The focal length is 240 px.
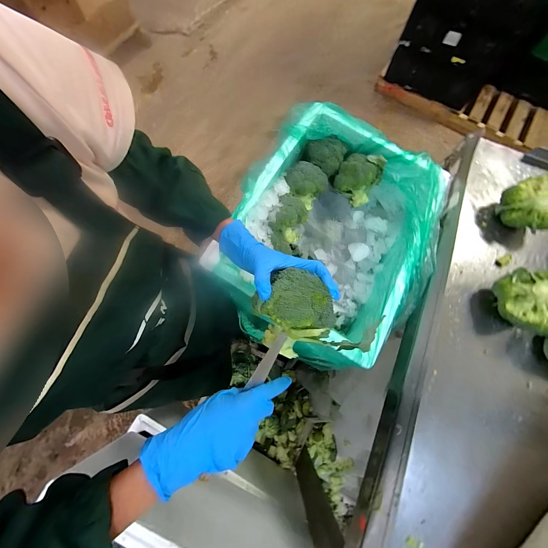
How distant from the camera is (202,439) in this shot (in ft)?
0.837

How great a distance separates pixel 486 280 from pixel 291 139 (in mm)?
550

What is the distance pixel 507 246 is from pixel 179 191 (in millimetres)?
690

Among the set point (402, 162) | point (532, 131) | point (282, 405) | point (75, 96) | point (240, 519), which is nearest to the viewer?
point (75, 96)

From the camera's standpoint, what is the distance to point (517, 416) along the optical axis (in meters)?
0.444

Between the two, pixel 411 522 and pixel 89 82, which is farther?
pixel 411 522

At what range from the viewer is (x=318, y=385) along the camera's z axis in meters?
0.930

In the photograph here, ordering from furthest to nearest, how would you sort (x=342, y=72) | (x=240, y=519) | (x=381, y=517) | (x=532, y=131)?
1. (x=342, y=72)
2. (x=532, y=131)
3. (x=240, y=519)
4. (x=381, y=517)

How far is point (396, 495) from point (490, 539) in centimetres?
15.8

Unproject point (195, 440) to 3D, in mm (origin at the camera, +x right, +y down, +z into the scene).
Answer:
(-83, 177, 255)

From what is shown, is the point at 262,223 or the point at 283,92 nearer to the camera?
the point at 262,223

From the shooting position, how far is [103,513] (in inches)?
8.94

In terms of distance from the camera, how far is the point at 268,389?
12.12 inches

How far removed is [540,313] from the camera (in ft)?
1.384

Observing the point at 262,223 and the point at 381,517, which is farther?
the point at 262,223

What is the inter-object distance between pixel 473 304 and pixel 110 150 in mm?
662

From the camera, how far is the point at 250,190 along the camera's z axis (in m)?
0.547

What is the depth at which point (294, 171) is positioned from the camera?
24.05 inches

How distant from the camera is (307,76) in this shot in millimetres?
1742

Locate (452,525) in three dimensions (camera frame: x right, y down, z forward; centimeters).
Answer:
(28.9, 40.6, 38.6)

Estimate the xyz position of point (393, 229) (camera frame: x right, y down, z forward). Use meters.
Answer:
(0.329, -0.122, 0.659)

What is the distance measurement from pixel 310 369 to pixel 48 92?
0.970 metres

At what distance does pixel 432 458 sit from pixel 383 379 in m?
0.394
